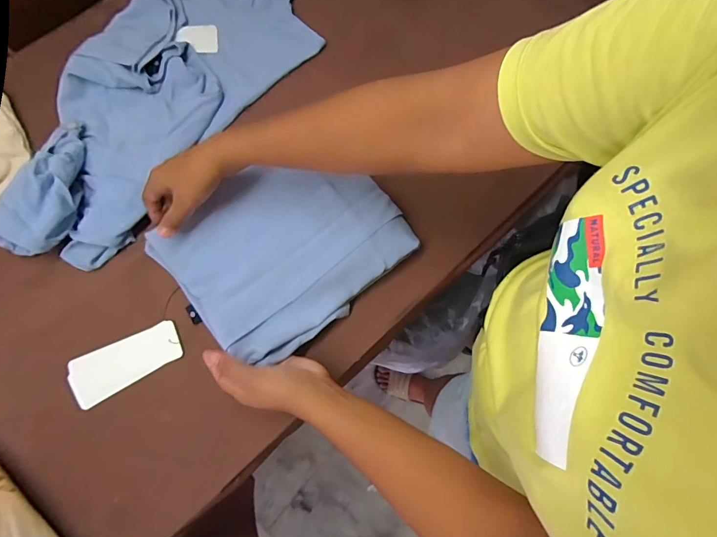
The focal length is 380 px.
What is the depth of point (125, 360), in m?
0.446
